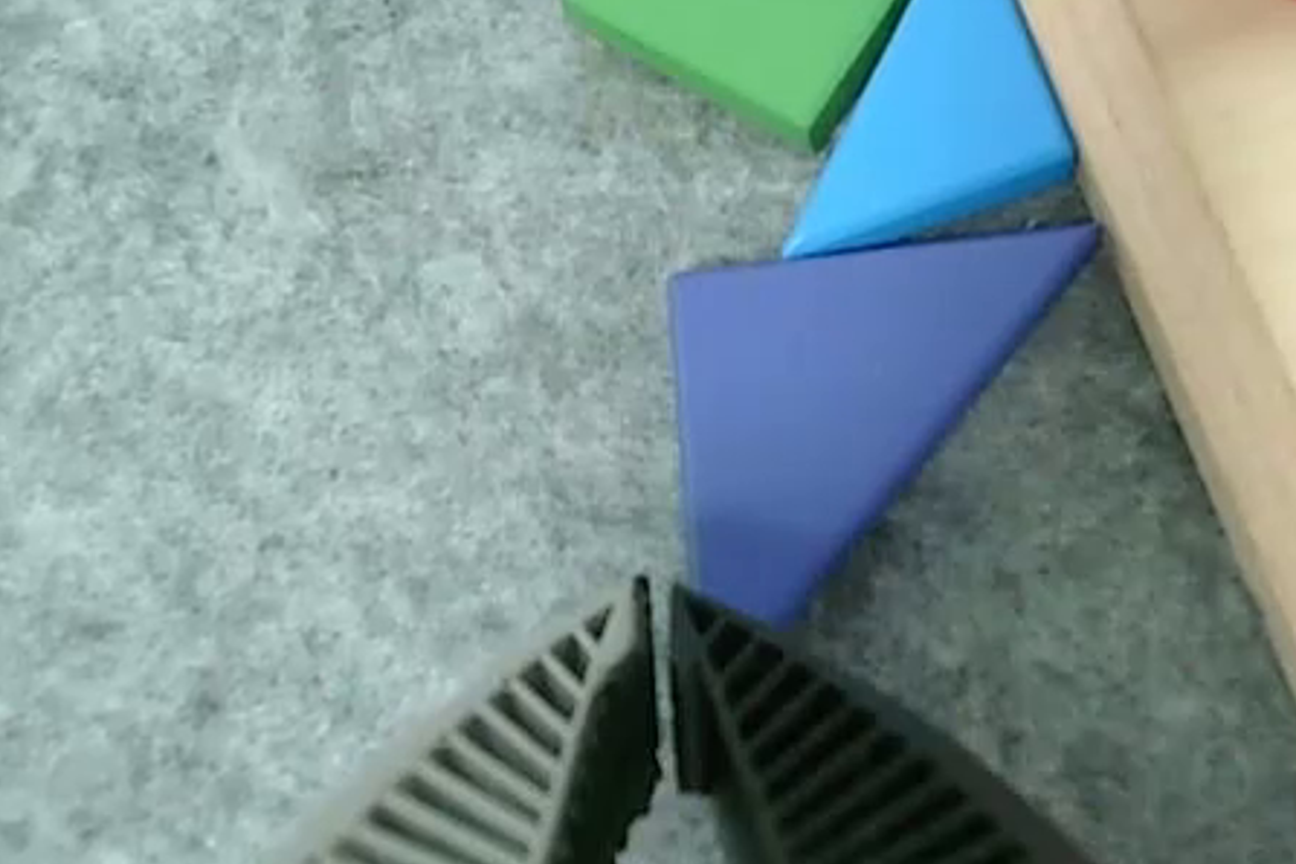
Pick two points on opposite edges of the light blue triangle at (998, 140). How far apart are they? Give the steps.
Real size ≈ 2.5 cm
Opposite edges: (874, 75), (1071, 179)
Apparent size = √((1071 - 874)² + (179 - 75)²) = 223 px
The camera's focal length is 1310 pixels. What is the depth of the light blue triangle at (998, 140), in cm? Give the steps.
Distance from the camera = focal length · real size / apparent size = 1310 · 2.5 / 223 = 14.7 cm
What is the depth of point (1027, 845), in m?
0.09
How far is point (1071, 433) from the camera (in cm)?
14.3
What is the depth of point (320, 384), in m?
0.15
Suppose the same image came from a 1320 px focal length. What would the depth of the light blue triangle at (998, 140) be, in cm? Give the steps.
Distance from the camera = focal length · real size / apparent size = 1320 · 2.5 / 223 = 14.8 cm
